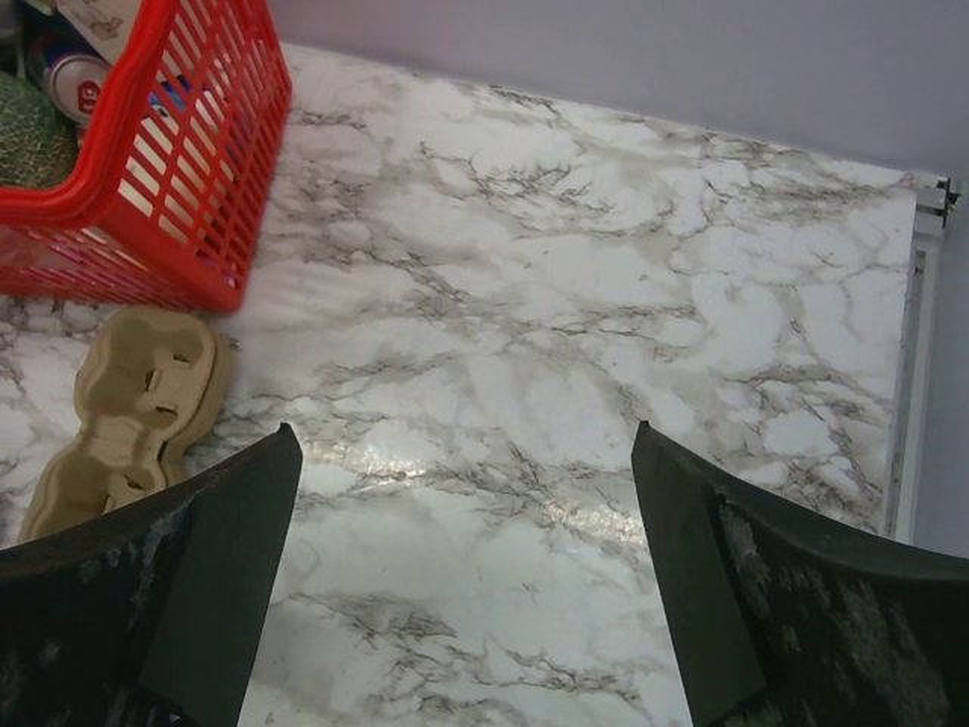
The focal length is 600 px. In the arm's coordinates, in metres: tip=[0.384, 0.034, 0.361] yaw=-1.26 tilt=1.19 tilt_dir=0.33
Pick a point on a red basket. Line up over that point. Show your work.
Red basket: pixel (153, 220)
Where the gripper would land: (506, 528)
Offset right in the image ≈ -0.221 m
Offset up in the image ≈ 0.188 m
Image right, in the arm's axes = (cos(yaw), sin(yaw)) = (cos(-1.26), sin(-1.26)) = (0.306, -0.952)
Image up, in the arm's axes = (-sin(yaw), cos(yaw)) = (0.952, 0.306)
Move = offset right × image right + offset up × image up = -0.221 × (0.306, -0.952) + 0.188 × (0.952, 0.306) = (0.111, 0.268) m
Target = tip + move = (0.384, 0.034) + (0.111, 0.268) = (0.495, 0.302) m
Distance to move = √(0.111² + 0.268²) = 0.290 m
Lined up to begin with (within 0.02 m)? 0.290 ≥ 0.02, so no
